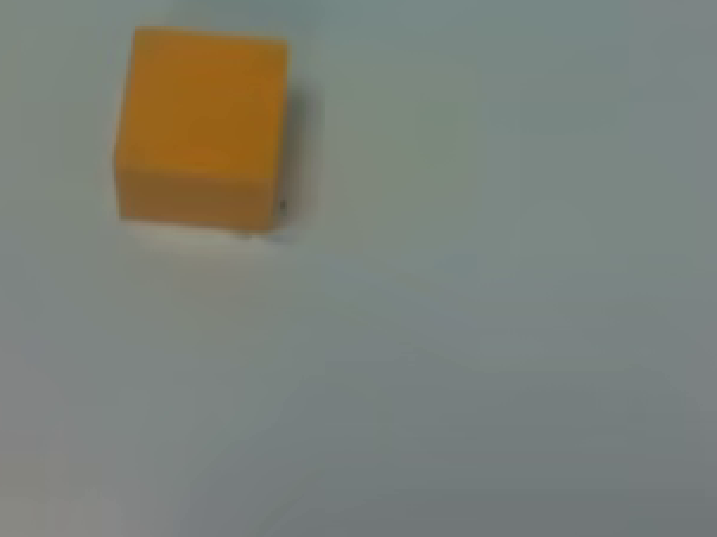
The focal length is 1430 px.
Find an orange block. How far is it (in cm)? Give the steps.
Position in the image: (207, 98)
Edge pixels: (190, 223), (211, 34)
Size in pixels = sqrt((211 - 190)**2 + (223 - 34)**2) = 190 px
Actual size ~ 4.9 cm
Depth = focal length * actual size / size in pixels = 1430 * 4.9 / 190 = 36.9 cm
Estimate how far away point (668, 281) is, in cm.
38.0
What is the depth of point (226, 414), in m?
0.357
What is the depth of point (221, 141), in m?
0.353
